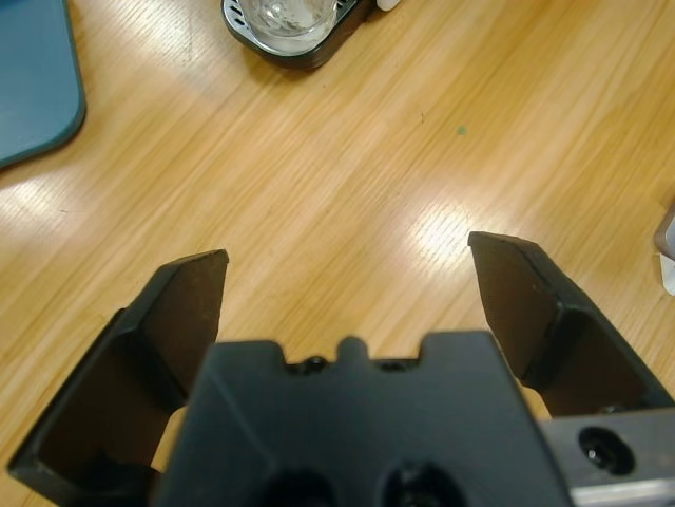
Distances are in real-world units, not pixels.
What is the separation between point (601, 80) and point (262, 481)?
359mm

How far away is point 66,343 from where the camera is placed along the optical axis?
0.712 ft

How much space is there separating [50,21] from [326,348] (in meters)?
0.351

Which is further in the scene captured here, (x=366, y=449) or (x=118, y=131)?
(x=118, y=131)

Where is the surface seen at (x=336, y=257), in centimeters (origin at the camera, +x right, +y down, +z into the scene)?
(-0.6, -1.2, 23.0)

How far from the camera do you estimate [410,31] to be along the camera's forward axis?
0.252 meters

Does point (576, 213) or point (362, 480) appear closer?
point (362, 480)

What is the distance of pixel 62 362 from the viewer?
21.5cm

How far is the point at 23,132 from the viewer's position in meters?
0.231

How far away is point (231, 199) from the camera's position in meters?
0.232

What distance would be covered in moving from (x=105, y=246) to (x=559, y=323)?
0.892 feet

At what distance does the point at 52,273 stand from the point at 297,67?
0.765 ft

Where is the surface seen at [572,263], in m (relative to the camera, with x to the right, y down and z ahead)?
(0.170, -0.008, 0.233)

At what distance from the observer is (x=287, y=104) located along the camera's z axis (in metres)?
0.242

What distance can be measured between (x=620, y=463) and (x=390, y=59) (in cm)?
28.4

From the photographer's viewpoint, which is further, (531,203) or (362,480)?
(531,203)

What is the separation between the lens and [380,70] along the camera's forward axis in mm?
247

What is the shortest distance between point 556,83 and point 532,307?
0.262 metres

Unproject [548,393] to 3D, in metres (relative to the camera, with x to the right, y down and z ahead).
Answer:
(0.056, 0.033, 0.085)

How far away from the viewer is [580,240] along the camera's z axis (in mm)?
235

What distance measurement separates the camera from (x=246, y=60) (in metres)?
0.245
